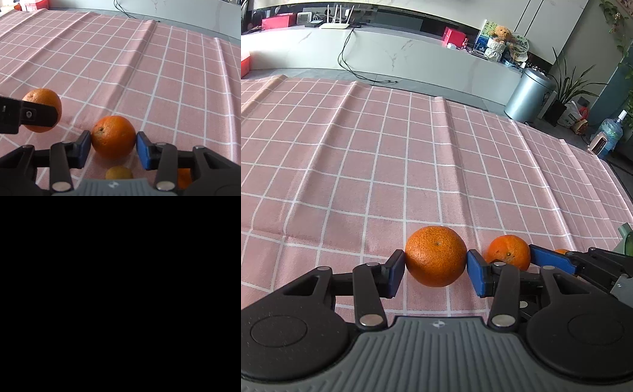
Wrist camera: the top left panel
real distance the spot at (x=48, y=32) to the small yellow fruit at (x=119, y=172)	14 in
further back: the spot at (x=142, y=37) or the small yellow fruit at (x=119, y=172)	the spot at (x=142, y=37)
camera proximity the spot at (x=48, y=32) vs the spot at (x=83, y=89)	the spot at (x=83, y=89)
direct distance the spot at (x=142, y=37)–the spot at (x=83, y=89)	7 in
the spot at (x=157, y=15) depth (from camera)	57 in
